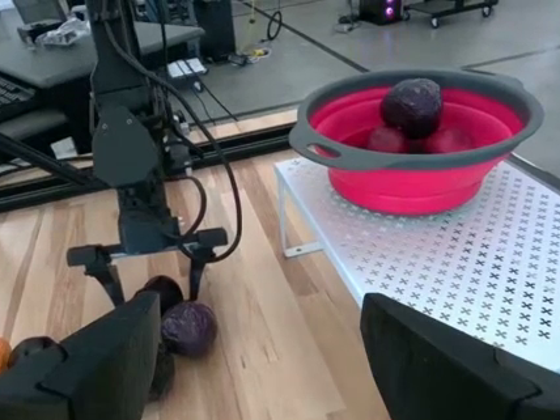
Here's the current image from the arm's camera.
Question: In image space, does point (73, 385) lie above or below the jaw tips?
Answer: below

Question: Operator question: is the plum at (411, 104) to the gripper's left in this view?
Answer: no

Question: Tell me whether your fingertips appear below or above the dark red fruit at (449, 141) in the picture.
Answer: below

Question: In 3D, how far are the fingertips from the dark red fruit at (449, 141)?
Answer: 38 centimetres

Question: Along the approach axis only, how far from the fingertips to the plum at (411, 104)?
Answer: 33 centimetres

